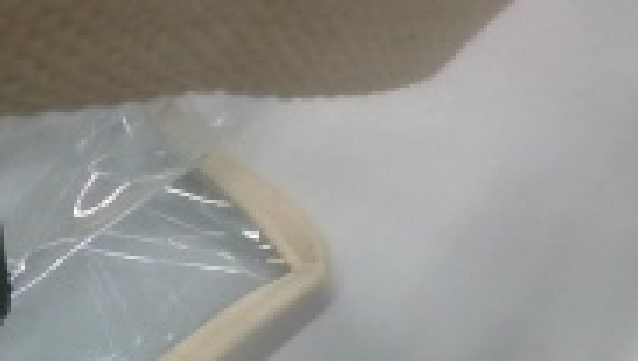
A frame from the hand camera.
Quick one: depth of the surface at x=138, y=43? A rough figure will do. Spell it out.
Fifty-nine millimetres
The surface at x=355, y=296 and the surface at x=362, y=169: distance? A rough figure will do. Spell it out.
Forty-five millimetres
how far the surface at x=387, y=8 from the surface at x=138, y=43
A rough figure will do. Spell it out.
Thirty millimetres
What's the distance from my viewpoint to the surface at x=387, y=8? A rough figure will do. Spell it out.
Seventy-nine millimetres
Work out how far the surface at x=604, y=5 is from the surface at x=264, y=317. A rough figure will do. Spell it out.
Two hundred twenty-four millimetres
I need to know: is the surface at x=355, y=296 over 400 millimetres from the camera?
No
